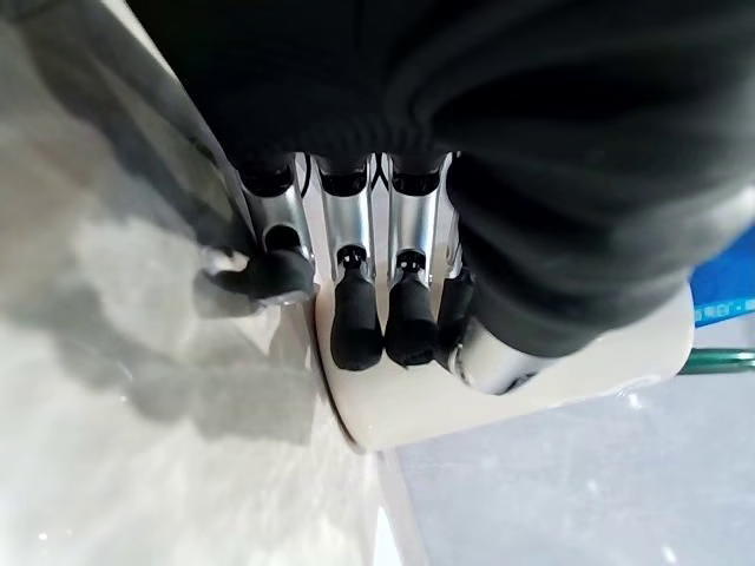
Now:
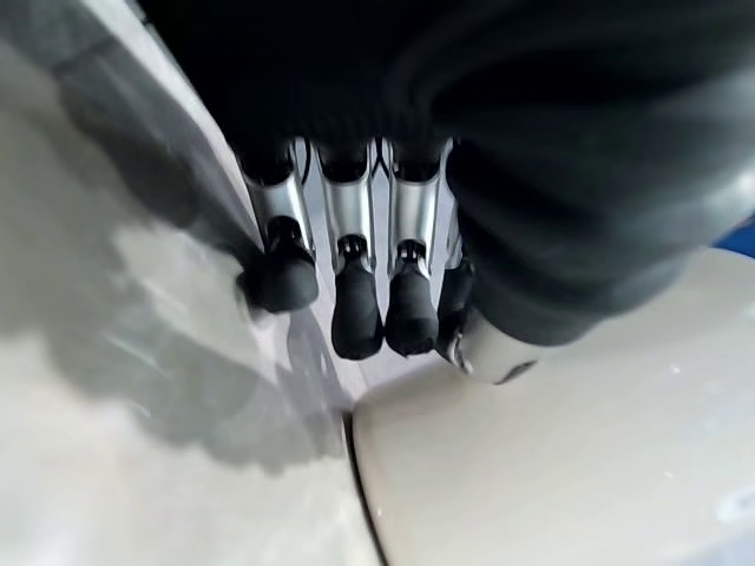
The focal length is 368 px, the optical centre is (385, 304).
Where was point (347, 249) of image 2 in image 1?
moved
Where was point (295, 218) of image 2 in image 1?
on the gripper
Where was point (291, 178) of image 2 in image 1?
on the gripper
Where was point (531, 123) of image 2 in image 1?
on the gripper
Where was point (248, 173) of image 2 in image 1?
on the gripper
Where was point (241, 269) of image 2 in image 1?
on the gripper
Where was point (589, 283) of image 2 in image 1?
on the gripper
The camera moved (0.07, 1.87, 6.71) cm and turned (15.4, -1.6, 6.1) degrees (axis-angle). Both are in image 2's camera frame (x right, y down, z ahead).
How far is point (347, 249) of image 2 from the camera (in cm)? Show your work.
Match in image 1: it moved, so can't triangulate
Depth by eye ~ 13.8 cm
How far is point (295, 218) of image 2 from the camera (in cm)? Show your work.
Match in image 1: it moves with the camera, so can't triangulate
Depth by eye ~ 11.7 cm
